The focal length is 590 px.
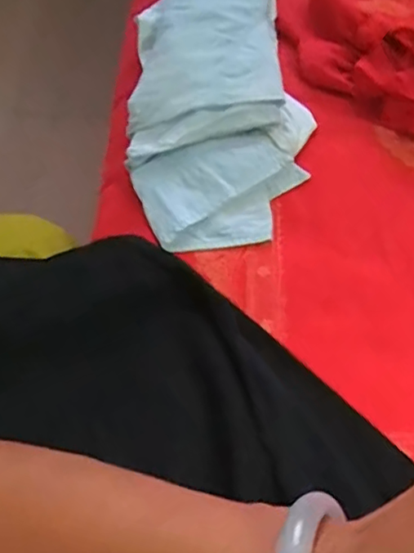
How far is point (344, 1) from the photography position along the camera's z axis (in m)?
0.601

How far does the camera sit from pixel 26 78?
1.091 metres

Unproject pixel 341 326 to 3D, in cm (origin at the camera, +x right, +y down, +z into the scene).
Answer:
(11.2, 4.1, 48.6)

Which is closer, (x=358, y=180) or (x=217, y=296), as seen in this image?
(x=217, y=296)

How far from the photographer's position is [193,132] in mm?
529

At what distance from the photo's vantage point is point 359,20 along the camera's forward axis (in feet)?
2.027

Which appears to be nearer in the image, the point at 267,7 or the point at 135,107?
the point at 135,107

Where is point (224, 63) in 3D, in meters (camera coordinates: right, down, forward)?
(0.017, -0.199, 0.550)

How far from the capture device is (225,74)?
0.543m

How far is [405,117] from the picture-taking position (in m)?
0.564

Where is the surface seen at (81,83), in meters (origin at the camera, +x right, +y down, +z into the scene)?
(-0.256, -0.395, 1.232)

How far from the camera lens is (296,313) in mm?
484

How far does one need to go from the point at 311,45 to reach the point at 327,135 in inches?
4.51

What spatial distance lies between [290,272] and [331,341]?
66mm

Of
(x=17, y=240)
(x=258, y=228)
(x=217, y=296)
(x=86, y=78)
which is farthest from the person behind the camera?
(x=86, y=78)

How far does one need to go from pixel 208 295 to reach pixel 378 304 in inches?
5.82

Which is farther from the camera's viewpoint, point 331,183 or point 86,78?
point 86,78

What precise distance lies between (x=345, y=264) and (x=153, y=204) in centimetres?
17.3

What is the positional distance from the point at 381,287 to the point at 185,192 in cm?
18.8

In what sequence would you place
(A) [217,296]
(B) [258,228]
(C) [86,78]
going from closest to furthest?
1. (A) [217,296]
2. (B) [258,228]
3. (C) [86,78]

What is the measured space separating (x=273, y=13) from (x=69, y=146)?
810 mm

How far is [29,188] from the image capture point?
137.5 centimetres

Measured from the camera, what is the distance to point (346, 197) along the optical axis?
1.744ft
